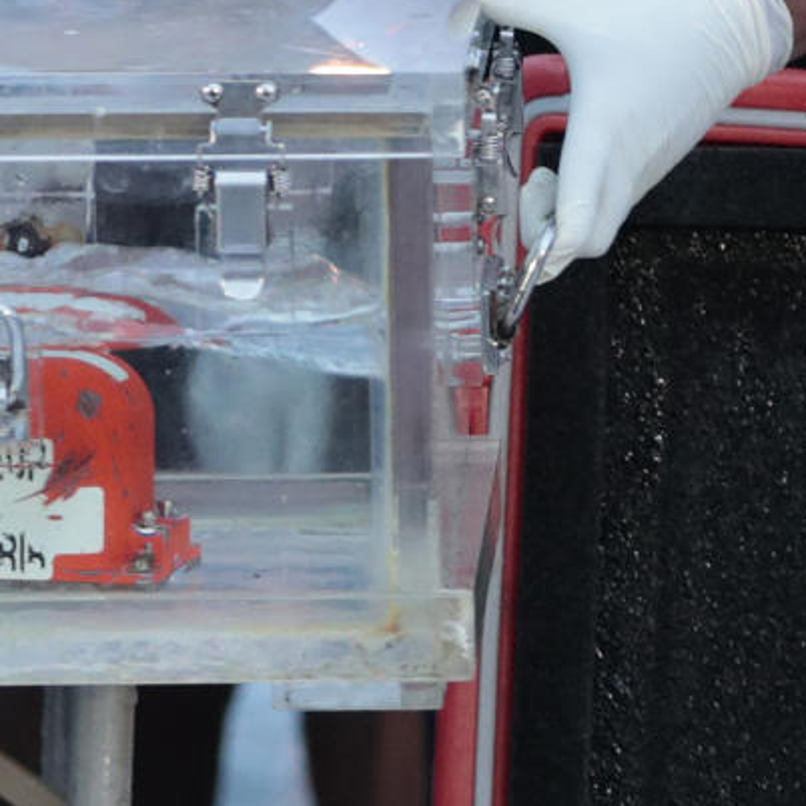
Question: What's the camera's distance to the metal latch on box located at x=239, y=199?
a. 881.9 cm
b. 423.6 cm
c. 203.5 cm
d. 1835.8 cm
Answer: c

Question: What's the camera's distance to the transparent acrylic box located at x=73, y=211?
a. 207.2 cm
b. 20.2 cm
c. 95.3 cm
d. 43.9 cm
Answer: a

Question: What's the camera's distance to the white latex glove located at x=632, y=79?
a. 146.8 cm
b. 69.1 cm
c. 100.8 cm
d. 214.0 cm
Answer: d

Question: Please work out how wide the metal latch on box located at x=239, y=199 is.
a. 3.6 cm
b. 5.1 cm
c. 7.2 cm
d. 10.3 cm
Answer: a

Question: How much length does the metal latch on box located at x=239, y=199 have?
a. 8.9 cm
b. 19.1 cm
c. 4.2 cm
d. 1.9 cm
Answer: a

